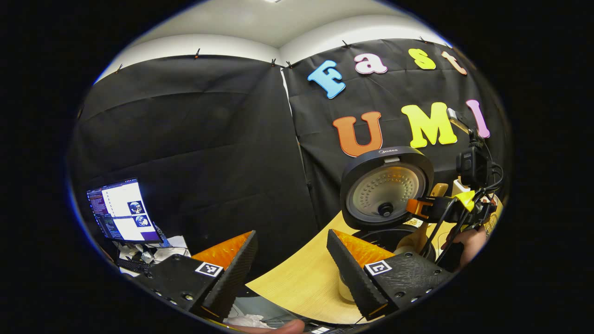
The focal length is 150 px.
The rice cooker near (394, 232) vs pixel (293, 187), which is nearer the lens?
Answer:
rice cooker near (394, 232)
Report the depth value at pixel (197, 248). Measure in centimetres. Number only.
Answer:
54.2
What distance is pixel (403, 125) from the camera at in centimetres? Number only.
Answer:
64.0
Estimate how far from the lens pixel (234, 230) is. Measure in centimetres. Number only.
Answer:
69.9
Looking at this photo, is pixel (211, 75) farther from the camera than pixel (365, 199)? (yes/no)
Answer:
yes
Compute the depth of pixel (249, 68) in camera coordinates. Measure in centimetres. Number only.
Answer:
77.9
What's the length of the vector from the rice cooker near (394, 232) to pixel (197, 248) in centimetres? Number only.
Answer:
86.8
